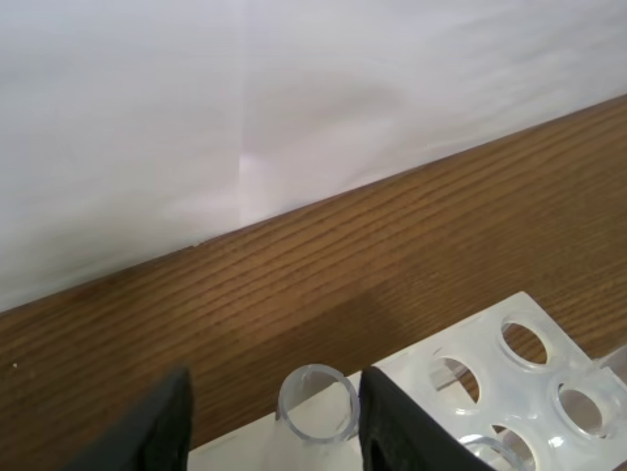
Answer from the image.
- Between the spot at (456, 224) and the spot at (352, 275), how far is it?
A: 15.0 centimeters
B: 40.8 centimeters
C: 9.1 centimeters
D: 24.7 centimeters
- C
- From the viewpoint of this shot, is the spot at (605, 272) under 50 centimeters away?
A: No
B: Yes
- B
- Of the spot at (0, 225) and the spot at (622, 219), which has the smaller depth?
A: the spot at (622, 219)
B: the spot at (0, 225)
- B
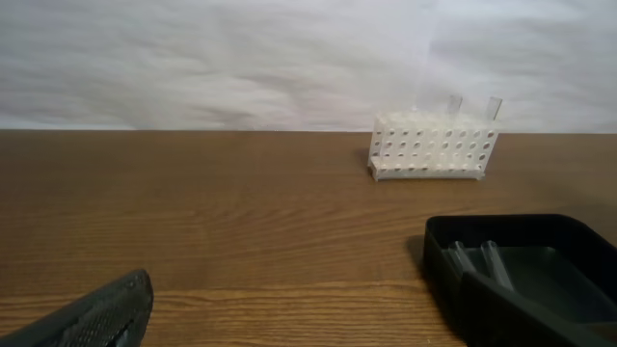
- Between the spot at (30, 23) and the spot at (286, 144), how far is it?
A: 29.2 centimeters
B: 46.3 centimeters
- B
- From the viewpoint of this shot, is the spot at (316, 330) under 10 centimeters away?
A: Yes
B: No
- B
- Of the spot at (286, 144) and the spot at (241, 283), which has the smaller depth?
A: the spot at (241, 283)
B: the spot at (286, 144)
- A
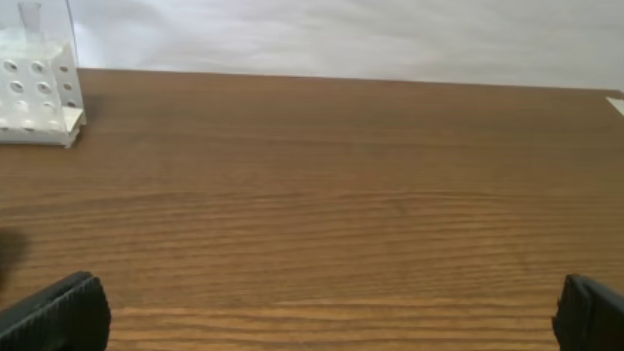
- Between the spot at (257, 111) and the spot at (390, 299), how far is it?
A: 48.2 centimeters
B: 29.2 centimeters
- B
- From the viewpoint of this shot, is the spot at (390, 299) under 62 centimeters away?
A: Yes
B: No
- A
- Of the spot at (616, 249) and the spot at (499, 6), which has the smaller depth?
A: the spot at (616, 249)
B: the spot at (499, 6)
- A
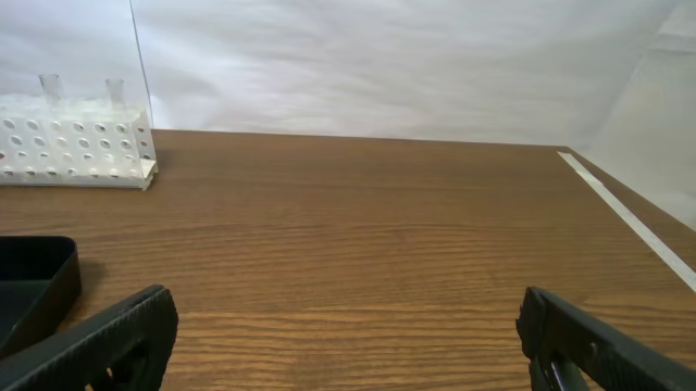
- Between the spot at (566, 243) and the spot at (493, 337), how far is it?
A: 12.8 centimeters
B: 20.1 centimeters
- B
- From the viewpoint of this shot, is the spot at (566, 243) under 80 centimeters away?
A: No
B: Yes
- B
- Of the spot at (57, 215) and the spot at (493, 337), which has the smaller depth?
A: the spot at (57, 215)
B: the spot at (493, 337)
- B
